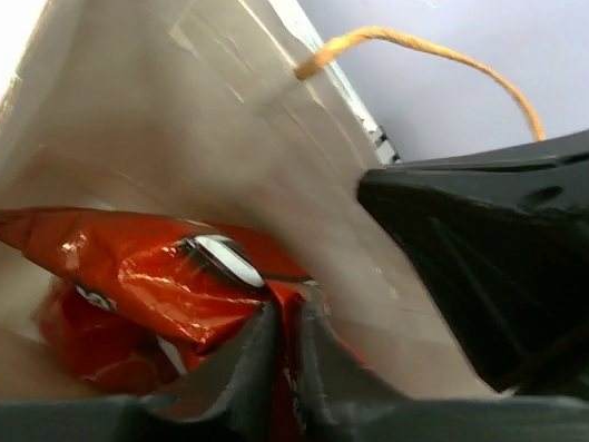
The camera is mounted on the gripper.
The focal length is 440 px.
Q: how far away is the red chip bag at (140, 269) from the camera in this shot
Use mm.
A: Roughly 131 millimetres from the viewpoint.
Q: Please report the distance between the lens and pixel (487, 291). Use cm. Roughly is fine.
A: Approximately 12 centimetres.
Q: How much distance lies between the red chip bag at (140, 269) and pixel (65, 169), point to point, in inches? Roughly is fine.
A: Approximately 9 inches.
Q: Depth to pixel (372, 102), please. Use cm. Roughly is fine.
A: Its depth is about 51 centimetres.
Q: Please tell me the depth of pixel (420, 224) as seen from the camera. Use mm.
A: It's about 129 millimetres away.
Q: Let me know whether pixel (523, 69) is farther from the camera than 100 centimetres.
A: no
